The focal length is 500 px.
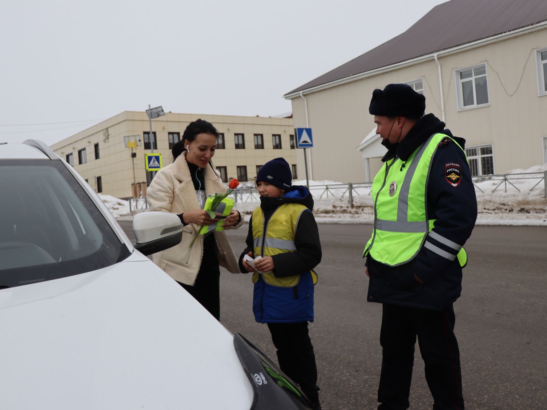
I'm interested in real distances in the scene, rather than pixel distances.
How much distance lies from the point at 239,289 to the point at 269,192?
13.4 feet

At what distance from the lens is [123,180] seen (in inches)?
1888

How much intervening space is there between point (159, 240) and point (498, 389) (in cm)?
248

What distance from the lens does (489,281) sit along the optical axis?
6365 millimetres

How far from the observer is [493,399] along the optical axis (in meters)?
3.19

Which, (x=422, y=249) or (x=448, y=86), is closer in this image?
(x=422, y=249)

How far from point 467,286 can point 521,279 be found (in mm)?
770

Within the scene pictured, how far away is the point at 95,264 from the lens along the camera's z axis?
6.61ft

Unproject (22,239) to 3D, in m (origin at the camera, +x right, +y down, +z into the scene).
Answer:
(-1.08, 0.15, 2.17)

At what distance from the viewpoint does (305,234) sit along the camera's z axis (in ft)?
9.96

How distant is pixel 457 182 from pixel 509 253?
21.6 feet

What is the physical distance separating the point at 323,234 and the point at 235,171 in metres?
41.5

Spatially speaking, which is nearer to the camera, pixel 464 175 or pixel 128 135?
pixel 464 175

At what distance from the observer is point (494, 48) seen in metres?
21.9

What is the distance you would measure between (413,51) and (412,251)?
25.1m

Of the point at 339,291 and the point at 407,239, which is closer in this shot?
the point at 407,239

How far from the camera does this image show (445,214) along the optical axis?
2.36 m

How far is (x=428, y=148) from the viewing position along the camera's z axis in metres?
2.51

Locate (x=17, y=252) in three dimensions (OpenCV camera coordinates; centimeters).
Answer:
(-104, 19, 205)

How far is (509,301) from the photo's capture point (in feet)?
17.7

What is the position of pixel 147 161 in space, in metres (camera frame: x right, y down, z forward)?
(-5.40, -1.88, 21.62)

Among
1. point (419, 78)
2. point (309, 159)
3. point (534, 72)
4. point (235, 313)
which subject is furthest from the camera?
point (309, 159)

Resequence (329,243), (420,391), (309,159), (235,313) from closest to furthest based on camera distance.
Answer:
(420,391)
(235,313)
(329,243)
(309,159)
